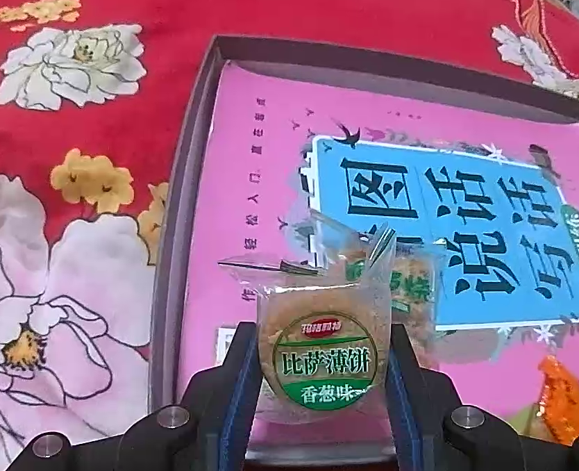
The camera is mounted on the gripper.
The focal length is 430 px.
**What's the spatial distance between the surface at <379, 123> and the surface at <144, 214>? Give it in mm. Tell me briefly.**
It comes to 149 mm.

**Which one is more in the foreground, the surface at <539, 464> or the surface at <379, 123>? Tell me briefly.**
It's the surface at <539, 464>.

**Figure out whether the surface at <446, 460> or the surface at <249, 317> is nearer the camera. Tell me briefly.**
The closer one is the surface at <446, 460>.

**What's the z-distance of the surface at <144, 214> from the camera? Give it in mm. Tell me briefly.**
It's roughly 185 mm from the lens.

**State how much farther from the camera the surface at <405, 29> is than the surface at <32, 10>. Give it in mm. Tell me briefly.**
Estimated 72 mm.

